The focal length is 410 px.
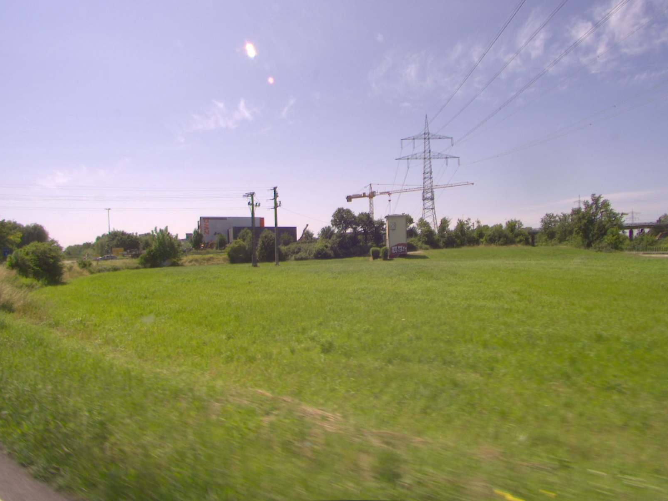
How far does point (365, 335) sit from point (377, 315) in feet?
11.3

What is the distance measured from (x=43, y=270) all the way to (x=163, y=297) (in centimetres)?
2543

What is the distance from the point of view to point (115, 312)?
19.3 metres

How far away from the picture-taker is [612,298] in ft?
66.8

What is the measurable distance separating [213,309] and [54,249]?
36.1 m

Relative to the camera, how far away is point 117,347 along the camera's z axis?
434 inches

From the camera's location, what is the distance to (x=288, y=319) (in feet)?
51.8

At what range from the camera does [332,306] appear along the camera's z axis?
18.4 m

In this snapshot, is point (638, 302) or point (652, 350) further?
point (638, 302)

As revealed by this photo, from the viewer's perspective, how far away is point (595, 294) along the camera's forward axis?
836 inches

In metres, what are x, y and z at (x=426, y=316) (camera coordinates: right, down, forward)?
(3.39, 2.33, 14.81)

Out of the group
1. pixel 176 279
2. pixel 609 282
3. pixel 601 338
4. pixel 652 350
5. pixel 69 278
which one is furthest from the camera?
pixel 69 278

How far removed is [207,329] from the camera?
14.9 meters

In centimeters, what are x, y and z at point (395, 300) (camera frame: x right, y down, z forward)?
(311, 242, 2036)

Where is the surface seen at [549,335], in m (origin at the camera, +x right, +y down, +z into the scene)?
(6.07, 2.29, 11.20)

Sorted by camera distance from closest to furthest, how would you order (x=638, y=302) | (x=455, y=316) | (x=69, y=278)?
(x=455, y=316) < (x=638, y=302) < (x=69, y=278)

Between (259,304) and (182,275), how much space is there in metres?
32.2

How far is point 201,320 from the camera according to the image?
627 inches

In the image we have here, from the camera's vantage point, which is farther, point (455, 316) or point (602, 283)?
point (602, 283)

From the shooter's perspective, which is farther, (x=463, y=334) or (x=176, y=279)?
(x=176, y=279)

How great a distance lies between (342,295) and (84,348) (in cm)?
1540

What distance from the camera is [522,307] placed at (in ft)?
54.0

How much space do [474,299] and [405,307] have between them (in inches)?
175
